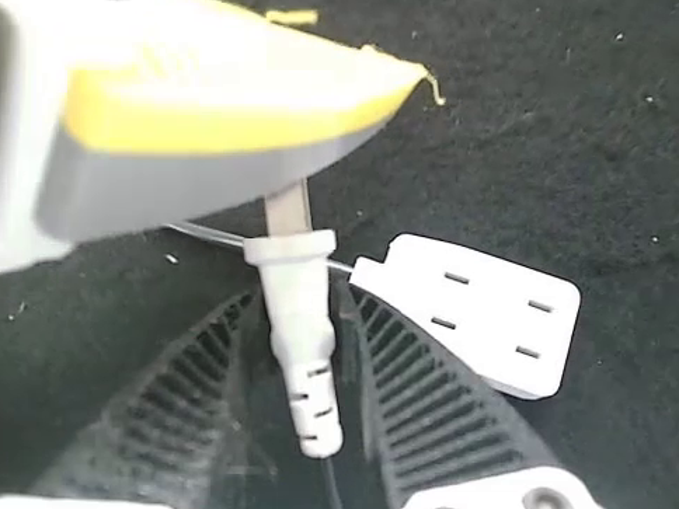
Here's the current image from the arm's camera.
Say which is more distant from the camera: the white two-prong plug located at [300, 362] or the surface at [192, 283].
a: the surface at [192, 283]
b: the white two-prong plug located at [300, 362]
a
Given the surface at [580, 247] and the surface at [28, 222], return the one farther from the camera.
a: the surface at [580, 247]
b: the surface at [28, 222]
a
What depth does the camera see the surface at [152, 455] at?
a: 0.141 m
b: 0.087 m
c: 0.054 m
d: 0.033 m
b
